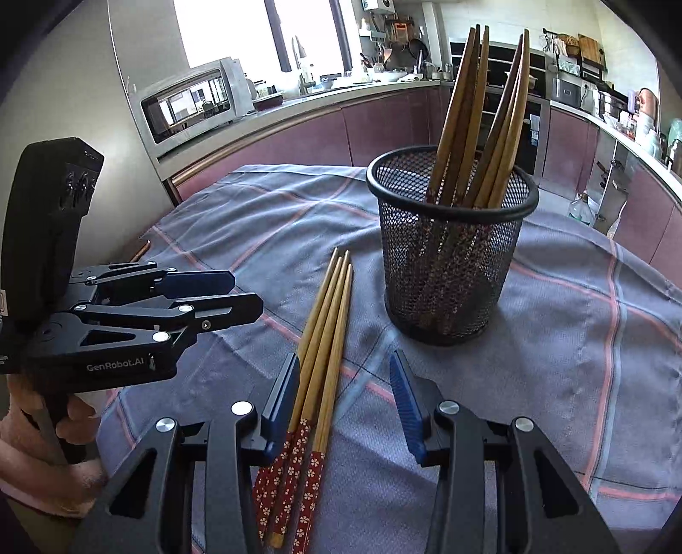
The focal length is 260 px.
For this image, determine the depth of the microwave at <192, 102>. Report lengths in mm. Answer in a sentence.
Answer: The depth is 549 millimeters.
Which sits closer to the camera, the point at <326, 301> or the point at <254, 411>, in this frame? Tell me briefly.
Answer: the point at <254, 411>
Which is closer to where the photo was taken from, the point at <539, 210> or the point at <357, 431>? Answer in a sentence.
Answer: The point at <357, 431> is closer.
